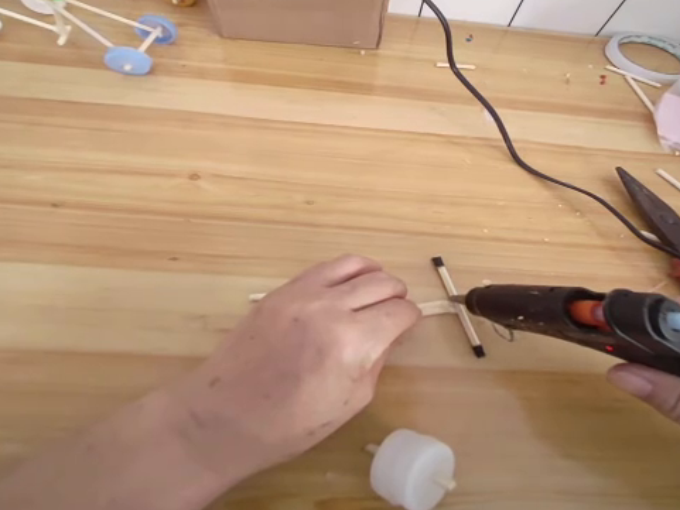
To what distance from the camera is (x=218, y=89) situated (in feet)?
1.110

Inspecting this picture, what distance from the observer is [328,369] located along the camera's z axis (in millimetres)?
193

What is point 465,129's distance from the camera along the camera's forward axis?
32.8 centimetres

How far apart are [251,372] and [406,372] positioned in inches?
3.74

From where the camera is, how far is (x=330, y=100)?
33.5 centimetres

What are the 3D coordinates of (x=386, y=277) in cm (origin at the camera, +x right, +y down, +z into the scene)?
(2.4, 1.4, 22.9)

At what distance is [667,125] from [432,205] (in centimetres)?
23.1

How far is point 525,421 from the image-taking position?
250 millimetres

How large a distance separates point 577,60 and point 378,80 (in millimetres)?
212

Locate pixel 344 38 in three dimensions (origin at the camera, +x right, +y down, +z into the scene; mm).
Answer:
(2, -253, 348)

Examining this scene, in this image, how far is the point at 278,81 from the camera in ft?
1.132

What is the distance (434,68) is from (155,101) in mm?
238

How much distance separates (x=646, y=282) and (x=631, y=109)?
21.1 cm

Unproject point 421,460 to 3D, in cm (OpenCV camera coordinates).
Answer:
(3.6, 10.8, 21.8)

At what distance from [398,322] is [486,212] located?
136 mm

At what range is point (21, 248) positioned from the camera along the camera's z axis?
0.286 metres

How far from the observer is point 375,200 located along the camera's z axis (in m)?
0.302

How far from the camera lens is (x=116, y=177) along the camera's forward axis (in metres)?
0.303
